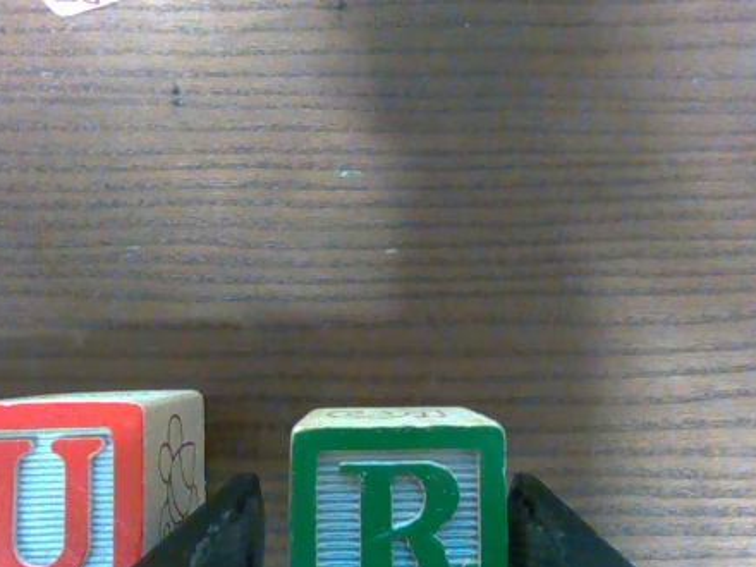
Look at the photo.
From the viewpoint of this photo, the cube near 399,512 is 3.0 in away.
